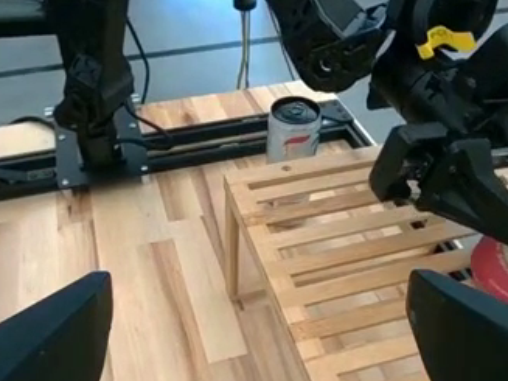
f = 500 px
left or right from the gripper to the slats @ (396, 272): right
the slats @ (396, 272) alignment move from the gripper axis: right by 119 millimeters and down by 118 millimeters
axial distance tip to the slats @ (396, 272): 225 millimeters
